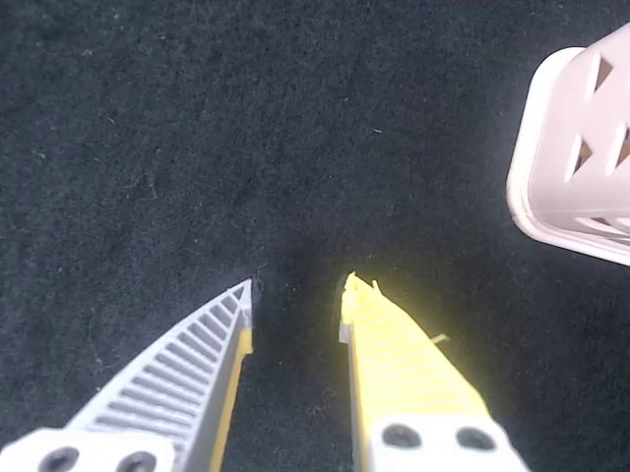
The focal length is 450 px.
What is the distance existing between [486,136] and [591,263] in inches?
2.44

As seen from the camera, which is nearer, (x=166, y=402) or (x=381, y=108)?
(x=166, y=402)

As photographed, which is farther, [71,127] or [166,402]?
[71,127]

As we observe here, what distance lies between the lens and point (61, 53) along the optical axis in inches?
5.50

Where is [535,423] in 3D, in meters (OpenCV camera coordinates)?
(0.085, 0.071, 0.165)

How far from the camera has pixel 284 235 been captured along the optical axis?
0.151 m

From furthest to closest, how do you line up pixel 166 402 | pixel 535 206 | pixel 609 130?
1. pixel 535 206
2. pixel 609 130
3. pixel 166 402

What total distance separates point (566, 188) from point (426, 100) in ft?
0.176

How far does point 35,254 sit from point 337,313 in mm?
98

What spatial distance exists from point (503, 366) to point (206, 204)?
12.0 centimetres

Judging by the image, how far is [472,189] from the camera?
160mm

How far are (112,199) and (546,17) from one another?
167 mm

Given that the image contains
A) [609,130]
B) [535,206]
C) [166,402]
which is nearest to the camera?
[166,402]

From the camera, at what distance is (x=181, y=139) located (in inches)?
5.73

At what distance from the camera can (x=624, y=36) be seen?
129 mm

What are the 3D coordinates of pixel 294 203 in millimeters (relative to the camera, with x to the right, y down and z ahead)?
(-3, -9, 151)

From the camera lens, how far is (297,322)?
0.496 ft

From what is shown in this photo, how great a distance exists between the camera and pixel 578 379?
6.57 inches

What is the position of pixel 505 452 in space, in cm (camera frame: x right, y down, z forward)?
(3.2, 3.5, 7.1)

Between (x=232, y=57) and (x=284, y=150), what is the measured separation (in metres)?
0.035

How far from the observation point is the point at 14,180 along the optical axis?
0.138 metres

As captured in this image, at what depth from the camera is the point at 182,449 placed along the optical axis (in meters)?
0.073

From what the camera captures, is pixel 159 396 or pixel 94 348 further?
pixel 94 348
